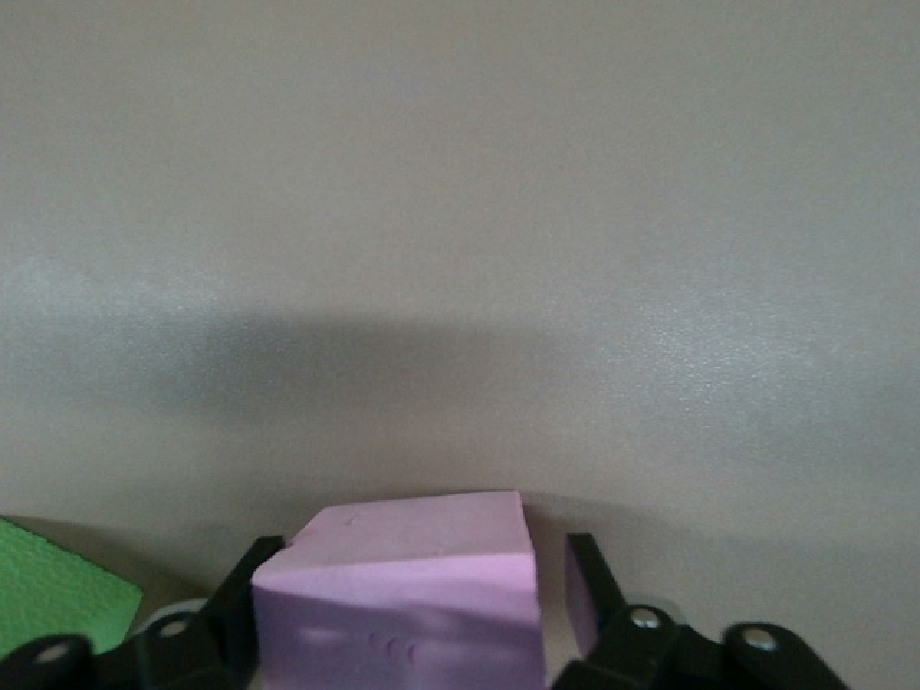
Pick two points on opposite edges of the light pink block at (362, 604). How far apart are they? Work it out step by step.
Actual size ≈ 6.2 cm
Endpoints: (256, 614), (535, 588)
Size in pixels = √((535 − 256)² + (614 − 588)²) = 280 px
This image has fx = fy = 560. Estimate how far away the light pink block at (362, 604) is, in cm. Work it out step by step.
Distance from the camera = focal length × actual size ÷ size in pixels = 560 × 6.2 ÷ 280 = 12.4 cm
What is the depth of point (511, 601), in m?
0.119
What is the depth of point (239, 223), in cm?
18.5
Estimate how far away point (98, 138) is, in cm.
18.8
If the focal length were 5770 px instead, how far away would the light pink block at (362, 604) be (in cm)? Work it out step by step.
Distance from the camera = focal length × actual size ÷ size in pixels = 5770 × 6.2 ÷ 280 = 127.8 cm
